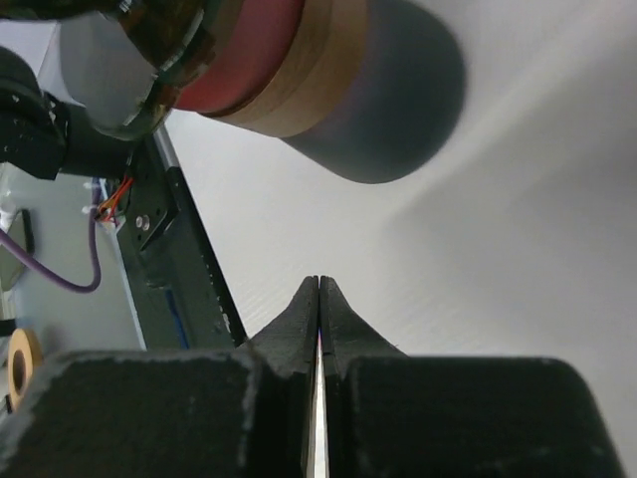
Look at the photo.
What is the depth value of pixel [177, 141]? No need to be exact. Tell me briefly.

Estimated at 34 cm.

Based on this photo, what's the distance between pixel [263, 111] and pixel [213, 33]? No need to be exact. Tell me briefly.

4 cm or so.

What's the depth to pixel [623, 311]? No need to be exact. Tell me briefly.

14 cm from the camera.

